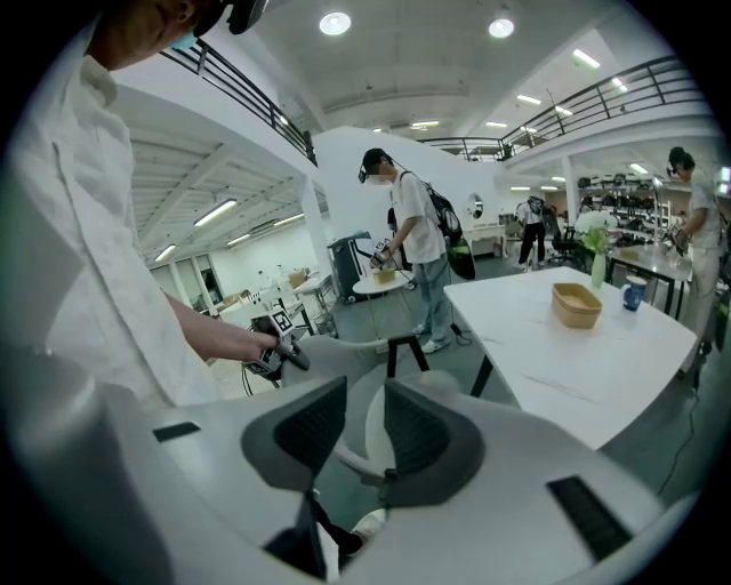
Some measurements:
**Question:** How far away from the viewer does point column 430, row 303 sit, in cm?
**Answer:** Depth: 142.8cm.

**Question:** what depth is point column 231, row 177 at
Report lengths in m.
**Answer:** Estimated at 2.015m.

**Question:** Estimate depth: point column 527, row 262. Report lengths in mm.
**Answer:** 2465mm, roughly.

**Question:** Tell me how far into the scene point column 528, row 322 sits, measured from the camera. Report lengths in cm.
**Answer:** Estimated at 35.7cm.

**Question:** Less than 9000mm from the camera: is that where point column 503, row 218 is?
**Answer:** Yes.

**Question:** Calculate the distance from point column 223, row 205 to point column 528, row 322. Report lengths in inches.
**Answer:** Somewhere around 147.5in.

